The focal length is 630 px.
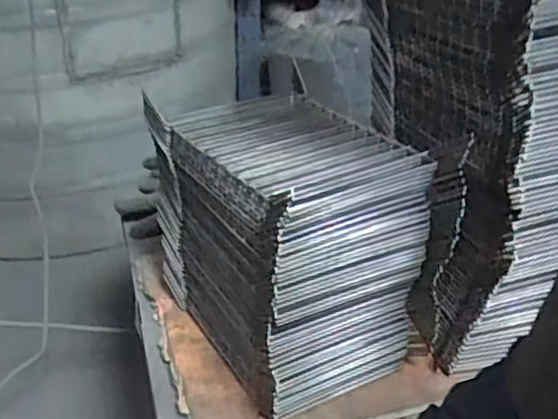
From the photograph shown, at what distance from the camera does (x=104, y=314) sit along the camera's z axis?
1.86 metres

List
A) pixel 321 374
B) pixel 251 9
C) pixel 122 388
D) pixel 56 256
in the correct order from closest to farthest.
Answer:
pixel 321 374 < pixel 122 388 < pixel 56 256 < pixel 251 9

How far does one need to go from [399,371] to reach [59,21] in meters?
1.05

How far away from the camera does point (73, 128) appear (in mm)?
1501

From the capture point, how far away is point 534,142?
65.2cm

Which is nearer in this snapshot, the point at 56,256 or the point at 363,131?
the point at 363,131

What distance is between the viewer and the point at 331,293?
0.64 metres

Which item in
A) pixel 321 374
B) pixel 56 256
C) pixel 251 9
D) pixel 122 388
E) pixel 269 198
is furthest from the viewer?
pixel 251 9

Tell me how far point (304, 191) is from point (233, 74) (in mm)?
1821

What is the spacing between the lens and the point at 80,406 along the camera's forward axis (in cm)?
121.8

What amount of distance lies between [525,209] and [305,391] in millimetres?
302

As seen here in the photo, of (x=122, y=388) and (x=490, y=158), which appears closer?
(x=490, y=158)

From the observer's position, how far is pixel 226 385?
0.73 m

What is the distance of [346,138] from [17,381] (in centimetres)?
93.8

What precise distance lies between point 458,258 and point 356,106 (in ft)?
4.39

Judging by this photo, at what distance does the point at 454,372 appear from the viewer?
747 millimetres

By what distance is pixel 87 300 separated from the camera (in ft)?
5.92

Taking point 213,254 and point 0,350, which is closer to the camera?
point 213,254

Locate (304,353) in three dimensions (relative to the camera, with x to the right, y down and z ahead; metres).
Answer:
(0.026, 0.152, 0.663)

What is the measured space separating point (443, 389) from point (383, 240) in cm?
23.2

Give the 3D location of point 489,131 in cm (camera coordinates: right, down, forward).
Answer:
(22.5, -8.4, 69.5)

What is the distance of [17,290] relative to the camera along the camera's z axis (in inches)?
67.41

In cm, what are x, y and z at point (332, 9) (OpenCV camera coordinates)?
(20.6, -77.5, 246.7)
